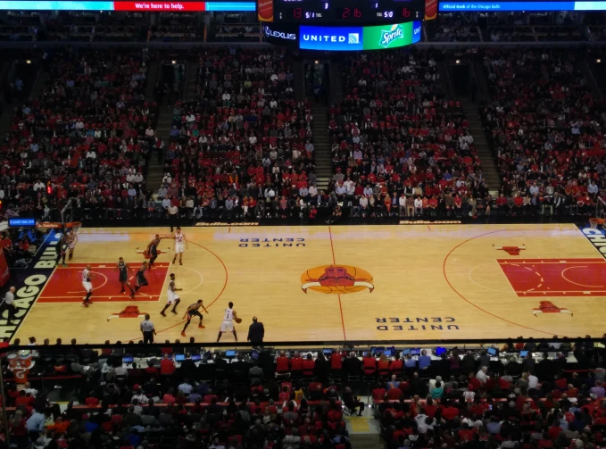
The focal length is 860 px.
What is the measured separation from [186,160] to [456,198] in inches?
484

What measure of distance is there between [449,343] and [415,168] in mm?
18226

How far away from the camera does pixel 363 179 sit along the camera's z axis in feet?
126

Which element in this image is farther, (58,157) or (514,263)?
(58,157)

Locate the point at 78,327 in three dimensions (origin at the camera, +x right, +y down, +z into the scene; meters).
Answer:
(-7.01, 3.21, 26.79)

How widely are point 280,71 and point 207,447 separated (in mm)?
31109

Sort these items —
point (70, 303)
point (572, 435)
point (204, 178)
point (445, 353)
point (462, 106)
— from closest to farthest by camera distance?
point (572, 435)
point (445, 353)
point (70, 303)
point (204, 178)
point (462, 106)

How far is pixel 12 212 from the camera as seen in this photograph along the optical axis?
1379 inches

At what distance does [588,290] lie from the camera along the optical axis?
29449mm

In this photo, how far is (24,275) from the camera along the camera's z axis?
3080cm

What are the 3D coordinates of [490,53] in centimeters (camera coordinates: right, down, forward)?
(1046, -957, 4782)

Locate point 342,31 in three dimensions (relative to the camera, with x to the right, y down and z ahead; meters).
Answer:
(1.53, -7.52, 33.36)

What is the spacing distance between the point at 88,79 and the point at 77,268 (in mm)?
16348

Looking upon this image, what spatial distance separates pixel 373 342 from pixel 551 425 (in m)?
5.85

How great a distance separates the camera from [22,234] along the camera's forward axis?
110ft

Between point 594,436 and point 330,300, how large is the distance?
12238 millimetres

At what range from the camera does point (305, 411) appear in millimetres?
19110

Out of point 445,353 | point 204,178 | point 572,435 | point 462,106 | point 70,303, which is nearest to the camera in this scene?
point 572,435

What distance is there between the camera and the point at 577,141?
41069mm

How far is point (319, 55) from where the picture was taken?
4682cm

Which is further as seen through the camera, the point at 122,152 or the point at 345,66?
the point at 345,66

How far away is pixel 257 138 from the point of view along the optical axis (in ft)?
135

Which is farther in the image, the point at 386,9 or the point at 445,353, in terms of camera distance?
the point at 386,9
